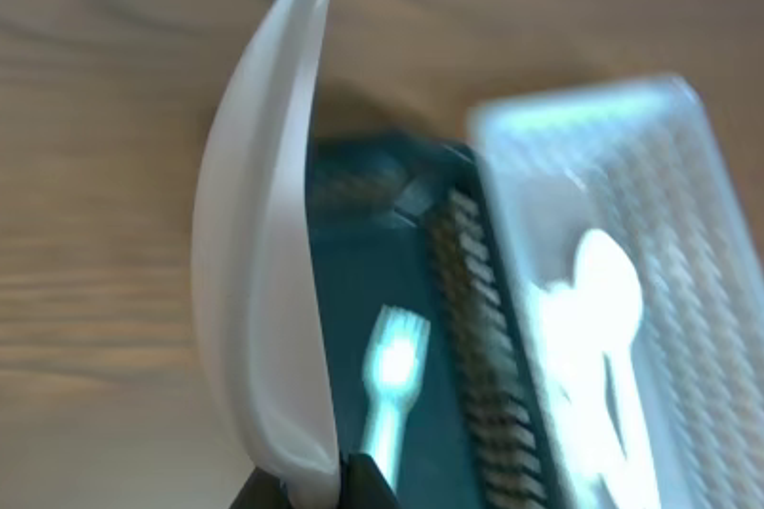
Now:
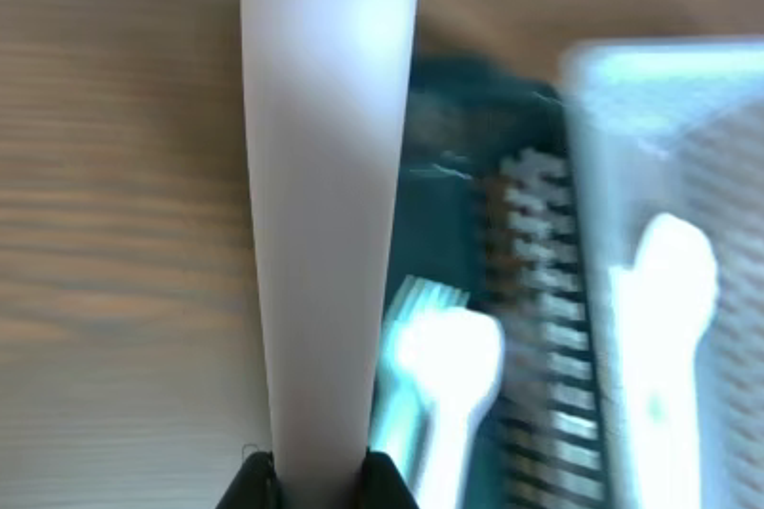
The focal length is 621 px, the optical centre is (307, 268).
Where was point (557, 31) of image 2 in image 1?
[481, 93]
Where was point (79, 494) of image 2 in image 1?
out of view
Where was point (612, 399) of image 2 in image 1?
[542, 388]
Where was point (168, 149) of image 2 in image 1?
[171, 226]
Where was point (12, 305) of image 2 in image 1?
[56, 365]
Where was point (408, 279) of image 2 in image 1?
[384, 308]
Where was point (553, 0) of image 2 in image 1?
[475, 69]
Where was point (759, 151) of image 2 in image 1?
[649, 173]
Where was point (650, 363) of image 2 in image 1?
[598, 360]
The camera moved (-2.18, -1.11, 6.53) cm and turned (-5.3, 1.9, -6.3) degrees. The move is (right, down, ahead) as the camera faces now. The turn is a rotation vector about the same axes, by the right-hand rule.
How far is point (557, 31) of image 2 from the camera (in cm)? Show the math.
Match in image 1: (481, 93)
Lens distortion: small
Without the rotation = (481, 93) rotated by (5.3, -1.9, 6.3) degrees = (485, 51)
Parallax in x = 485 - 557 = -72 px
Pixels from centre = 485 - 307 = 178 px
Depth = (focal length * move right - pixels from centre * move ahead) / parallax = (621 * (-2.18) - 178 * 6.53) / (-72) = (-1353.78 - 1162.34) / (-72) = -2516.12 / (-72) = 34.9 cm
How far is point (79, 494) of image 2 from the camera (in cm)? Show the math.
Match in image 1: out of view, so can't triangulate
Depth by eye ≈ 28.2 cm
